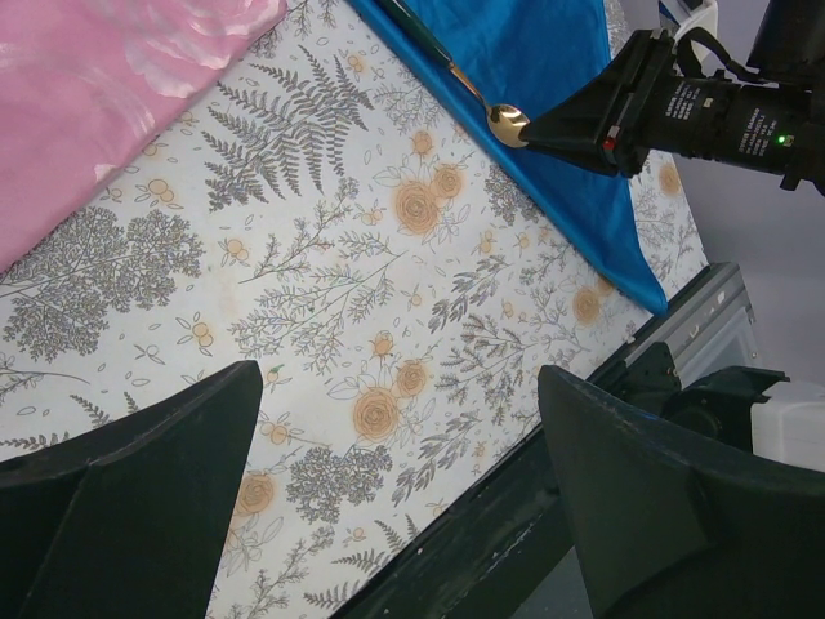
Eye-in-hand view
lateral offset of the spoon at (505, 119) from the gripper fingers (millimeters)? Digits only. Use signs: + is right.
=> +92
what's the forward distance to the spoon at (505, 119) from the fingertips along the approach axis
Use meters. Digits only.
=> 0.344
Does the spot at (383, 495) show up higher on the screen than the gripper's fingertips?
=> no
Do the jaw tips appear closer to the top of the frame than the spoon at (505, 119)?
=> no
